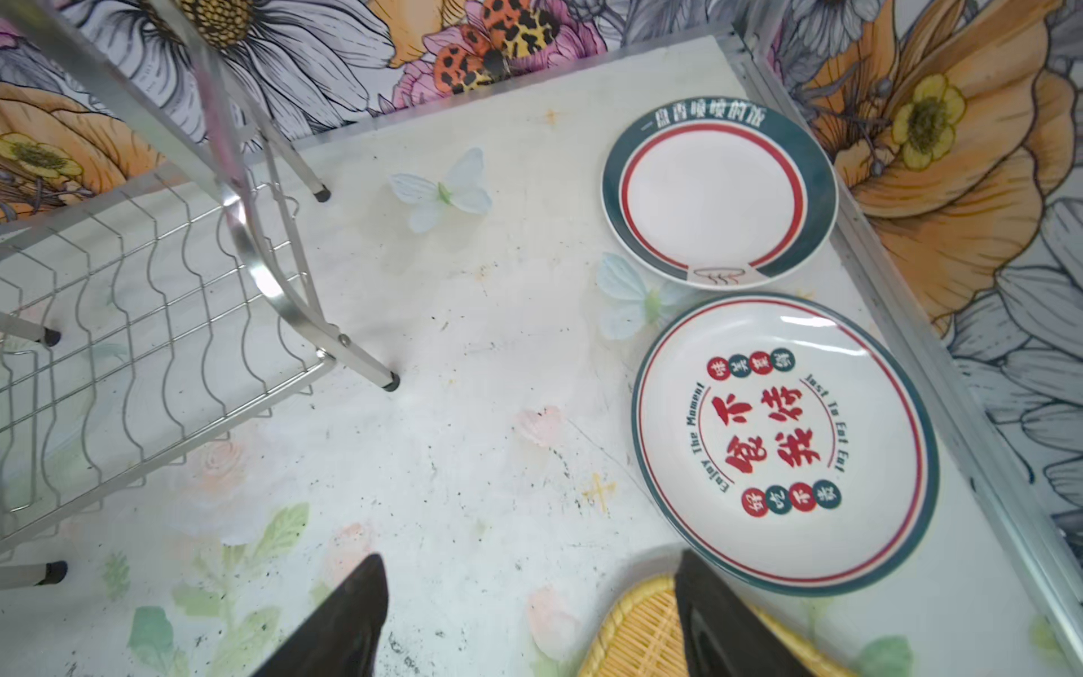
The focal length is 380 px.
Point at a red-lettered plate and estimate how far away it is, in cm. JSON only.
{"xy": [785, 438], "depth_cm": 29.2}
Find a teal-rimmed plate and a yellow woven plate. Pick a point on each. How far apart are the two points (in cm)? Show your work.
Teal-rimmed plate: at (720, 193), depth ~ 36.6 cm
Yellow woven plate: at (638, 633), depth ~ 24.4 cm
Offset in the image plane ~ 33.3 cm
Depth offset = 36.6 - 24.4 = 12.2 cm
Straight-line distance = sqrt(offset in the image plane**2 + depth offset**2) = sqrt(33.3**2 + 12.2**2) = 35.5 cm
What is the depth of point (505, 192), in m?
0.397
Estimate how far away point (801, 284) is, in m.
0.332
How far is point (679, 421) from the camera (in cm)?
30.6
